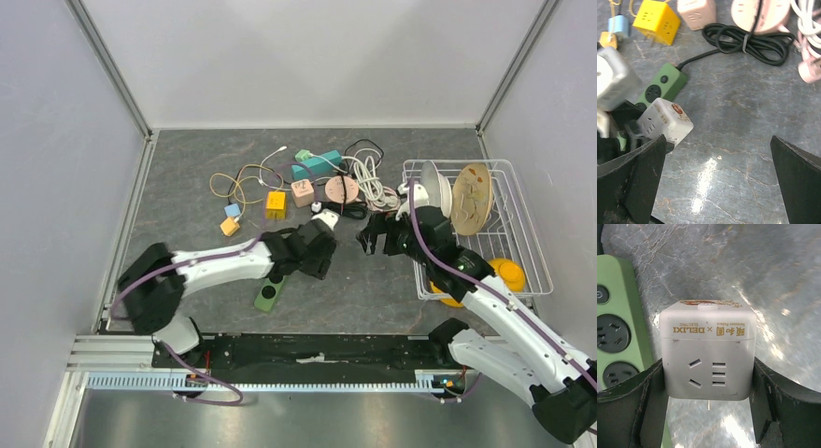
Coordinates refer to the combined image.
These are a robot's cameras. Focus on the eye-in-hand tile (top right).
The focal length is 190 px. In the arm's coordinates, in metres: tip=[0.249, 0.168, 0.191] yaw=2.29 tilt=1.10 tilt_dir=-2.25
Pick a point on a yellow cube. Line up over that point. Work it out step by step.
Yellow cube: pixel (659, 20)
Going straight down, the gripper lands at: (752, 146)
Gap right in the picture ≈ -0.155 m
Gap up in the picture ≈ 0.236 m
Picture right, in the arm's axes = (cos(yaw), sin(yaw)) = (cos(2.29), sin(2.29)) = (-0.659, 0.752)
Picture up, in the arm's axes = (-sin(yaw), cos(yaw)) = (-0.752, -0.659)
Move = gap right · picture right + gap up · picture up = -0.155 · (-0.659, 0.752) + 0.236 · (-0.752, -0.659) = (-0.075, -0.272) m
New position = tip + move = (0.249, 0.168) + (-0.075, -0.272) = (0.174, -0.104) m
Distance to move = √((-0.075)² + (-0.272)²) = 0.282 m
Lined up already (within 0.02 m)? 0.282 ≥ 0.02, so no
